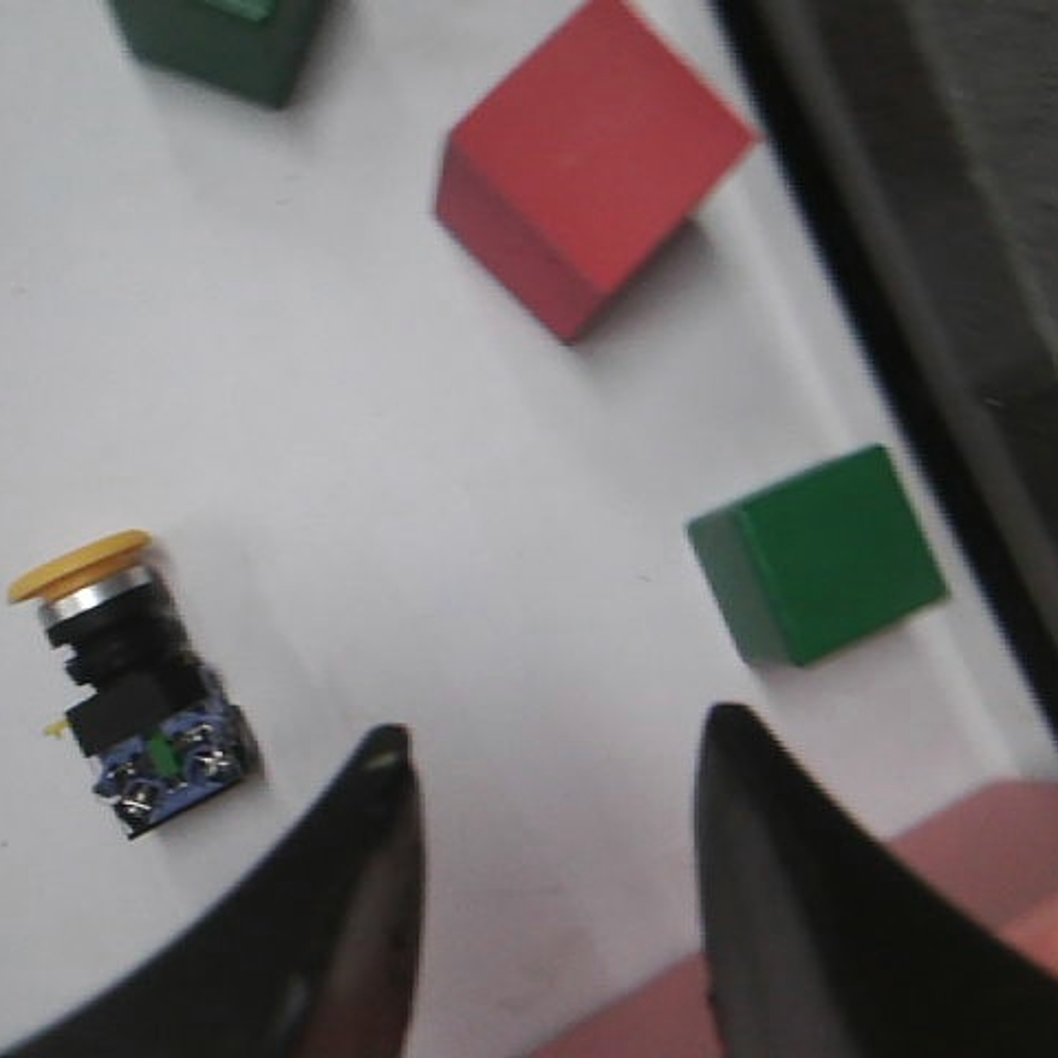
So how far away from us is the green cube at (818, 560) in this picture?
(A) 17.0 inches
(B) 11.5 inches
B
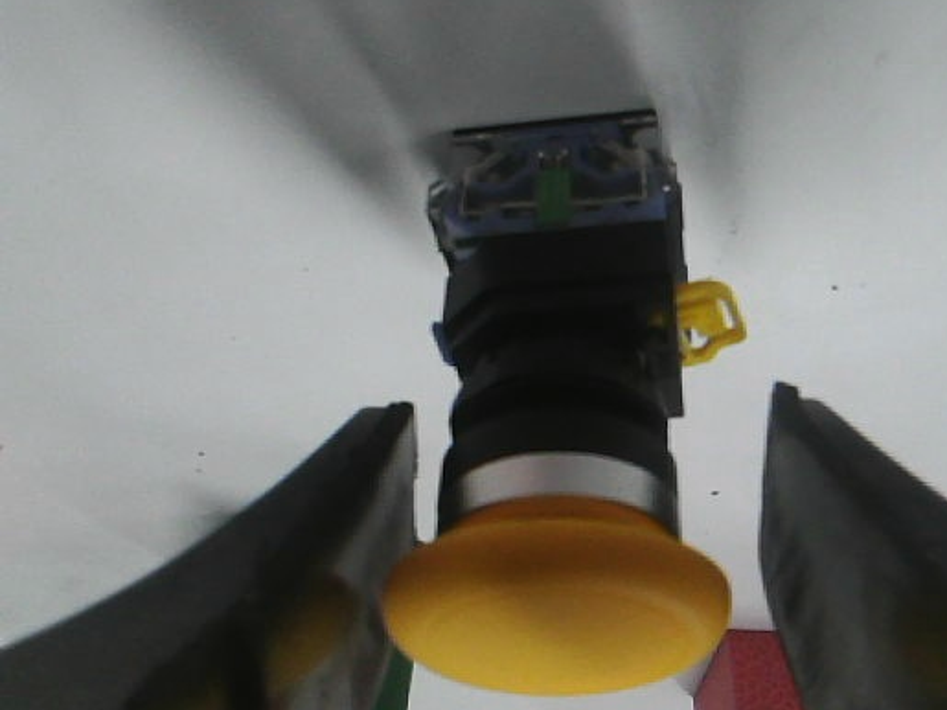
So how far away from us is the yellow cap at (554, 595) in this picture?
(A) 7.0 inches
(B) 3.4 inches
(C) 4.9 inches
B
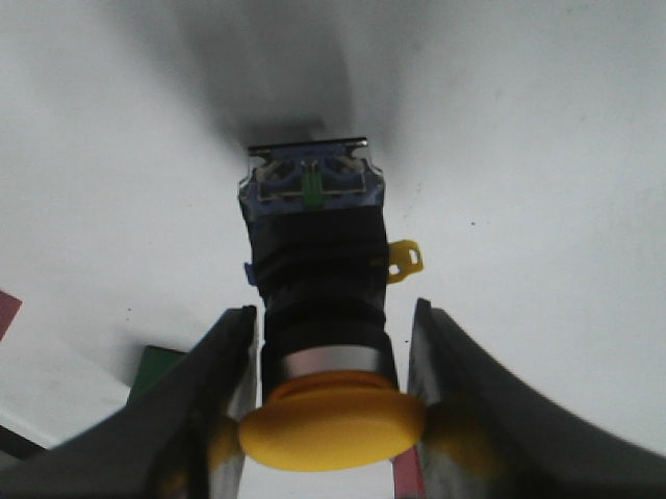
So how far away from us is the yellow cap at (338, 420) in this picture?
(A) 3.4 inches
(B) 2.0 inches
A
